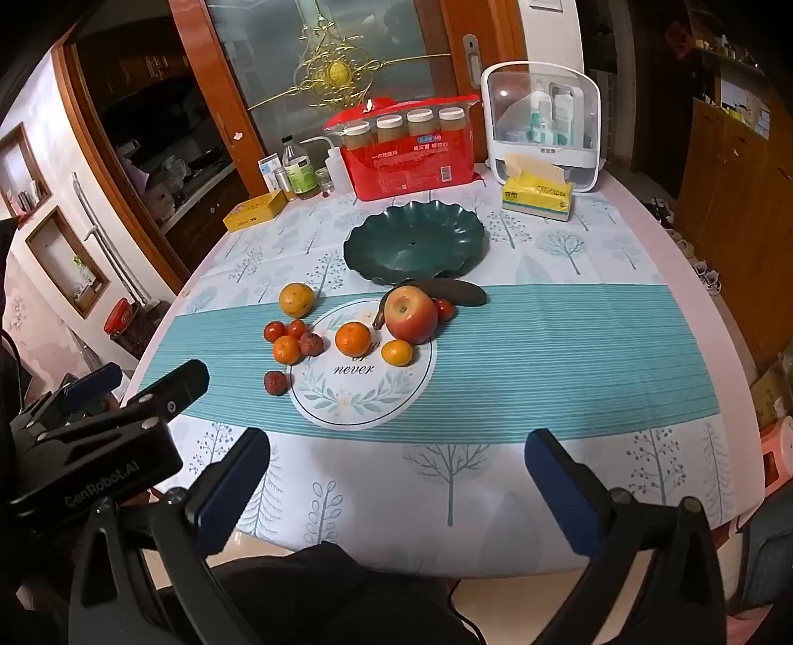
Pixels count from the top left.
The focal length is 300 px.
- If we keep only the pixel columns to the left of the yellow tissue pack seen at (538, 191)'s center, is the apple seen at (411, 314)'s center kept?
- yes
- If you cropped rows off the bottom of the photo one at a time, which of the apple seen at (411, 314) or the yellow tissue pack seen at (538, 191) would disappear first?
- the apple
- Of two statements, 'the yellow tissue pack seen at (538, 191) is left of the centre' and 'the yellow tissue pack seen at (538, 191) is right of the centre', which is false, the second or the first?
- the first
